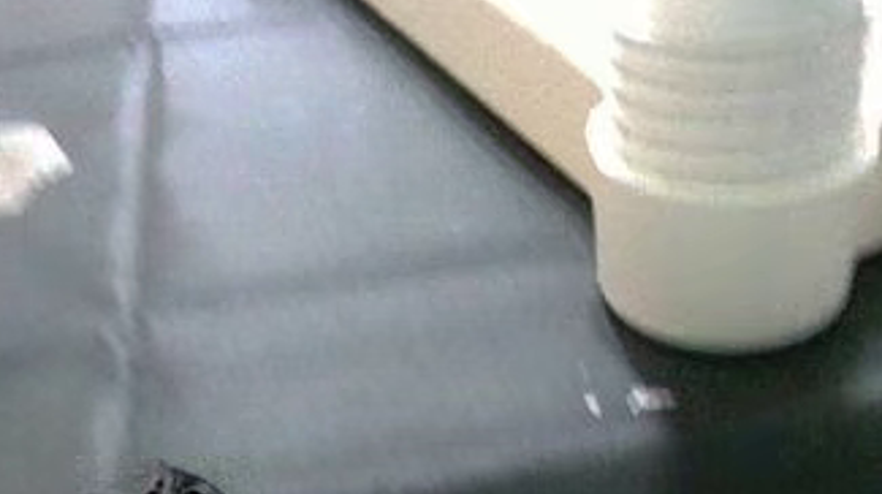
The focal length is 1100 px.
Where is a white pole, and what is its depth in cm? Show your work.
Location: (731, 139)
Opposite edges: (614, 55), (864, 55)
Apparent size = 864 - 614 = 250 px
Actual size ≈ 4.2 cm
Depth = focal length · actual size / apparent size = 1100 · 4.2 / 250 = 18.5 cm
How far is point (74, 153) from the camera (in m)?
0.301
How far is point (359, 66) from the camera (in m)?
0.338
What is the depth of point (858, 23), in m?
0.175
